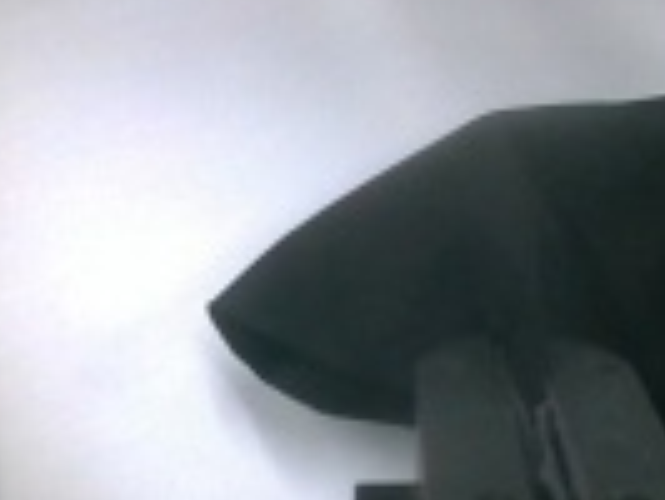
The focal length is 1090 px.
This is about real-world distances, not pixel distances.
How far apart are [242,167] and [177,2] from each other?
3.5 cm

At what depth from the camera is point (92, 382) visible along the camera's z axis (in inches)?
5.52

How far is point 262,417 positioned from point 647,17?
0.08m

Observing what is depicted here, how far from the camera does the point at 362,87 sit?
0.521ft

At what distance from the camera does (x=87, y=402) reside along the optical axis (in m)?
0.14

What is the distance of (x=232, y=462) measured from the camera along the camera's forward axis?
0.13 m

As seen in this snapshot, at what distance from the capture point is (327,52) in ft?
0.54

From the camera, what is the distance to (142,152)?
160mm

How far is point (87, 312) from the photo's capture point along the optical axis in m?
0.15

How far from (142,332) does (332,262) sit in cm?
3.5

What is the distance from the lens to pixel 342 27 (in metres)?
0.17

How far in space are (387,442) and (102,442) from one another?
4.1 cm

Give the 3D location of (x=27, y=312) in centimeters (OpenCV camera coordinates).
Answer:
(-4.0, 0.9, 14.8)

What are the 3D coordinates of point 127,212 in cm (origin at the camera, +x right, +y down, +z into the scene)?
(-2.8, -0.5, 15.5)

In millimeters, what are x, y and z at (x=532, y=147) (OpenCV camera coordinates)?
(22, -11, 122)

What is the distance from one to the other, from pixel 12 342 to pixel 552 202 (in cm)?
7.4

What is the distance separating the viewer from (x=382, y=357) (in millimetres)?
114
